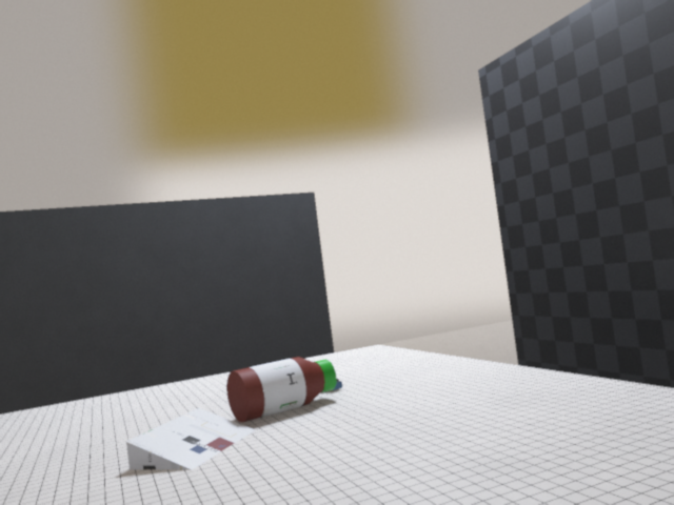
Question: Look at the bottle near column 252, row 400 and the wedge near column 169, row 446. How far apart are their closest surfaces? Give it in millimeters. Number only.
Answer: 14

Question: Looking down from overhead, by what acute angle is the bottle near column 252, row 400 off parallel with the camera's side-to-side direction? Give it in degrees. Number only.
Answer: 34

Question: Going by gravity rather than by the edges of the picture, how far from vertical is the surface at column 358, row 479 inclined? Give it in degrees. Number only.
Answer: 90

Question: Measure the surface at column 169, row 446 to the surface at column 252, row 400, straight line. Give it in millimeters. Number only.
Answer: 90

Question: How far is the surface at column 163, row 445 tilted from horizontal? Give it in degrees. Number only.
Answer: 21

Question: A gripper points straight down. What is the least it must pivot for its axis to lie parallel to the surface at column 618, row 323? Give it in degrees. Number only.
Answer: 0

